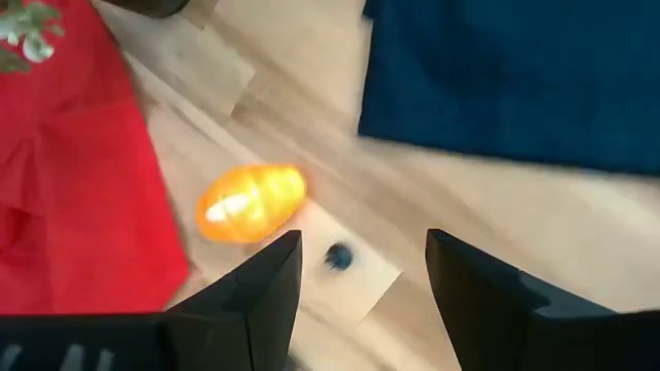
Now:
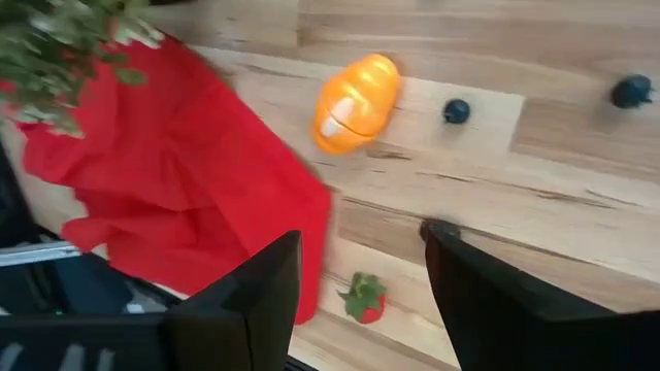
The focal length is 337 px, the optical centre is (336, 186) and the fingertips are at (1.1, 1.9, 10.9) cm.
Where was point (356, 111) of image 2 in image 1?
[248, 211]
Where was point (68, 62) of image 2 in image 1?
out of view
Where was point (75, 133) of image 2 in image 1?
out of view
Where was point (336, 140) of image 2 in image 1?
[216, 228]
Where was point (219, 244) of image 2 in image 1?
[33, 262]
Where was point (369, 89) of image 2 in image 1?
[270, 197]
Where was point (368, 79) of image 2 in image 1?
[273, 188]
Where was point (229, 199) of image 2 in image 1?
[63, 223]
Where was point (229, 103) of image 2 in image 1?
[130, 129]
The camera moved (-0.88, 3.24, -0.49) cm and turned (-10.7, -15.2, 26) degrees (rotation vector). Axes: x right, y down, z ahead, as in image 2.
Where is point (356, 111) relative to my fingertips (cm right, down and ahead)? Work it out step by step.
Match in image 1: (248, 211)
Lens distortion: small
Corrected for the turn = (248, 211) rotated by (10.7, 15.2, -26) degrees = (342, 165)
Shift in y = 165 − 111 = 54 px
Pixels from centre = 165 − 186 = -21 px
Depth = (focal length × move down − pixels from centre × move ahead) / shift = (337 × 3.24 − (-21) × (-0.49)) / 54 = (1091.88 − 10.29) / 54 = 1081.59 / 54 = 20.0 cm
Right of the camera = (x − centre x) × depth / focal length = (356 − 336) × 20.0 / 337 = 1.2 cm
Down from the camera = (y − centre y) × depth / focal length = (111 − 186) × 20.0 / 337 = -4.5 cm
Offset = (right, down, depth) − fingertips = (1.2, -4.5, 20.0) − (1.1, 1.9, 10.9) = (0.1, -6.4, 9.1) cm
Would the fingertips close on that exact spot? no
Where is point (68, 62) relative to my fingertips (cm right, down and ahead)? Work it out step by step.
Match in image 1: out of view, so can't triangulate
Depth by eye ≈ 14.7 cm
Right of the camera ≈ -11.9 cm
Down from the camera ≈ -5.5 cm
Offset = (right, down, depth) − fingertips = (-11.9, -5.5, 14.7) − (1.1, 1.9, 10.9) = (-13.0, -7.4, 3.8) cm
Would the fingertips close on that exact spot? no
